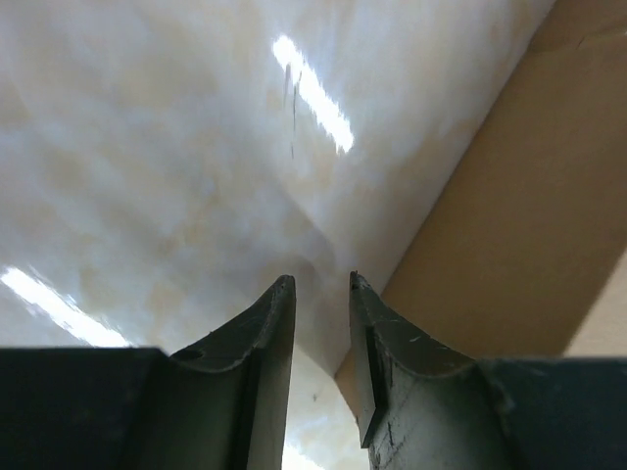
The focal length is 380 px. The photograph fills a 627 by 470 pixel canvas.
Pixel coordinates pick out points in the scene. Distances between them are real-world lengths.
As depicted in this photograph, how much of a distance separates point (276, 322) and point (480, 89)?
0.468ft

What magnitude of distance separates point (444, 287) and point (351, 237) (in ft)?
0.148

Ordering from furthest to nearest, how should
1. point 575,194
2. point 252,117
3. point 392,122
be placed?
point 392,122
point 252,117
point 575,194

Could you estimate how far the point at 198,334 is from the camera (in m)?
0.153

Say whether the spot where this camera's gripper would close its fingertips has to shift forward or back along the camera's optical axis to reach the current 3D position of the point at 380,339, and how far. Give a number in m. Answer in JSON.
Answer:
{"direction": "back", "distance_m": 0.065}

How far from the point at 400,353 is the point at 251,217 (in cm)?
9.0

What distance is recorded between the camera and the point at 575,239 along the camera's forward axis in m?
0.107

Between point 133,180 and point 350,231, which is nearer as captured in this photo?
point 133,180

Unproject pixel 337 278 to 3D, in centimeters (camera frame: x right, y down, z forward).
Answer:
(0.8, 1.9, 17.1)

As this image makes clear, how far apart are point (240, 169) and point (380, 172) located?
6.0 cm

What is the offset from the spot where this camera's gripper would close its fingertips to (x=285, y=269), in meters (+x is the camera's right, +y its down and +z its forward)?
(-0.015, -0.005, 0.011)

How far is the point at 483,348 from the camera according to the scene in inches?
4.58

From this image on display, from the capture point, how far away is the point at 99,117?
120mm

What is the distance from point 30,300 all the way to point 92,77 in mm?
76

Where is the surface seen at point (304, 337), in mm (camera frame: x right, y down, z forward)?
(-6, 46, 173)

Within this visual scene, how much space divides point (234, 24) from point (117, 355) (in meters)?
0.123

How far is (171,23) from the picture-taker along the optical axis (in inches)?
4.72

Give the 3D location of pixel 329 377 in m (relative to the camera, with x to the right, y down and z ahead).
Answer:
(0.005, 0.069, 0.186)

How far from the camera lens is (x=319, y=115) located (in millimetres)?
147

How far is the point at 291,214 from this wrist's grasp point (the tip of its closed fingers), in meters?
0.030

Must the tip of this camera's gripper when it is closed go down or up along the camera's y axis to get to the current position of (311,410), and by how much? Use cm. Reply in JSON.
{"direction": "down", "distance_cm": 6.7}

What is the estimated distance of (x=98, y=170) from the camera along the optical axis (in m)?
0.124

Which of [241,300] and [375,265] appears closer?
[241,300]

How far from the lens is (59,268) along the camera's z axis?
0.418 ft

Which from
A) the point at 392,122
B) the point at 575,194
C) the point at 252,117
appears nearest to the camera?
the point at 575,194

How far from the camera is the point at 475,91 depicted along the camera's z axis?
17.1 cm

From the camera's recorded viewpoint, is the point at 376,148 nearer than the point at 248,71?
No
